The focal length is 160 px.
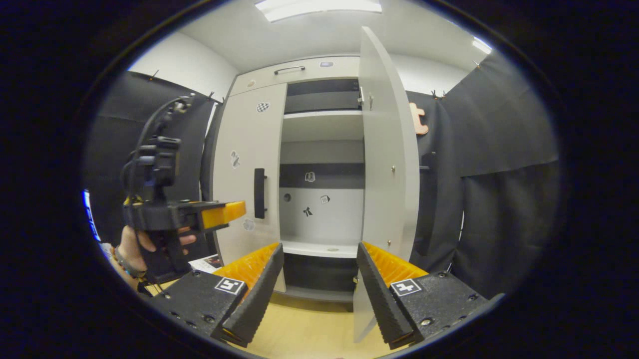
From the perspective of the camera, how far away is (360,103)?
1.350ft

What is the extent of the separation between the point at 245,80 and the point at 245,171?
1.489 ft

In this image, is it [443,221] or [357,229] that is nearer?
[357,229]

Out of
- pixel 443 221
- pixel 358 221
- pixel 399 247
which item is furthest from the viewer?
pixel 443 221

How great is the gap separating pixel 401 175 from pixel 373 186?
0.143m

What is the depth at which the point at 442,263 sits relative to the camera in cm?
76.8

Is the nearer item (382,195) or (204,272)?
(204,272)

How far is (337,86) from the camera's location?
18.30 inches

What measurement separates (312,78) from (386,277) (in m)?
0.587

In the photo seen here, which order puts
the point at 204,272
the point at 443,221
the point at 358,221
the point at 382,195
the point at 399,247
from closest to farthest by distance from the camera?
the point at 204,272 → the point at 399,247 → the point at 382,195 → the point at 358,221 → the point at 443,221

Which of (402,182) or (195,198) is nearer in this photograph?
(402,182)

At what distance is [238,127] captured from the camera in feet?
1.505

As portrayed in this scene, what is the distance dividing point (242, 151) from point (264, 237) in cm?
30.5

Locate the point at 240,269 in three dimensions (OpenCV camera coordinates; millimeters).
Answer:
(-58, 71, 89)

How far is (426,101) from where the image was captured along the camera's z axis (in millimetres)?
855

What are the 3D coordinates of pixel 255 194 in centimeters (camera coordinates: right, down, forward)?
(-17.3, 3.4, 40.2)

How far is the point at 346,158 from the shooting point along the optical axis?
0.662 m

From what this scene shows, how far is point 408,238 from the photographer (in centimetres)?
12.8

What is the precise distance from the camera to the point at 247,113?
0.457 m

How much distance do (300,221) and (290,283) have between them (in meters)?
0.321

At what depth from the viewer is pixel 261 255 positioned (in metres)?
0.121

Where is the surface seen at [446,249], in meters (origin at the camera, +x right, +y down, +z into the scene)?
(0.887, 0.530, 0.775)

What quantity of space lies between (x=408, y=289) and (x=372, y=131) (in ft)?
0.991
